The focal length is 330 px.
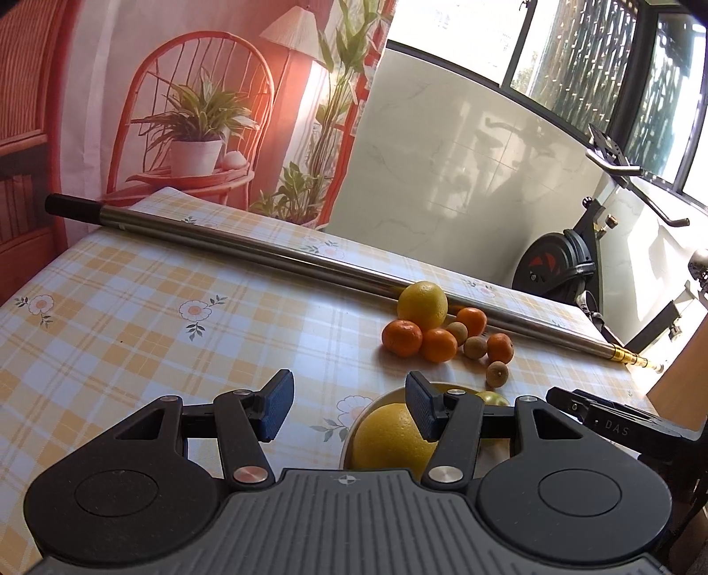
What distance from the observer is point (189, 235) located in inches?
14.19

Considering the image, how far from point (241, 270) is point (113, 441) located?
31.9cm

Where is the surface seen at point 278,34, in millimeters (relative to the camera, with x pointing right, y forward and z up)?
(-163, 585, 627)

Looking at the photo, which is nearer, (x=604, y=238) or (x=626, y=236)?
(x=626, y=236)

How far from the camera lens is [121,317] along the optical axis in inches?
9.72

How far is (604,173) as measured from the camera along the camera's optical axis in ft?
4.05

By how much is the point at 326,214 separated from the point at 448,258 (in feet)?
2.20

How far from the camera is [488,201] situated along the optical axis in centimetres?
142.1

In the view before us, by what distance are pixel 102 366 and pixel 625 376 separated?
0.74m

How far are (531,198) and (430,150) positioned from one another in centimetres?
57.2

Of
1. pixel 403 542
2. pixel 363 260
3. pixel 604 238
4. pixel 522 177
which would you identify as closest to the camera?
pixel 403 542

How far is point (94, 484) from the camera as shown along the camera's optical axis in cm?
4.5

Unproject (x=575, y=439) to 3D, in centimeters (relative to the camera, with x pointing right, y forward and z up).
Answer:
(5.6, 6.2, -3.5)

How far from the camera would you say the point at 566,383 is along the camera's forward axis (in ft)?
1.20

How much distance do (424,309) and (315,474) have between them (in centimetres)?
29.3

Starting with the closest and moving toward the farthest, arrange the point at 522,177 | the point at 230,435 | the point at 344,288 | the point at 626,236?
the point at 230,435 < the point at 344,288 < the point at 626,236 < the point at 522,177

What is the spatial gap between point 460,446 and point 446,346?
25.9 centimetres

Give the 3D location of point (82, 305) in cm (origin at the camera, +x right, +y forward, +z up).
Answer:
(-24.8, 23.6, -0.6)

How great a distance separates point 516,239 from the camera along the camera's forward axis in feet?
4.98

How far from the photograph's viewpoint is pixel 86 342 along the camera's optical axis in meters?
0.21

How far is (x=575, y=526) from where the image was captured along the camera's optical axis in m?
0.04

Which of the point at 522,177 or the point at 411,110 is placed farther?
the point at 522,177

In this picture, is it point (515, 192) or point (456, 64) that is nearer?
point (456, 64)
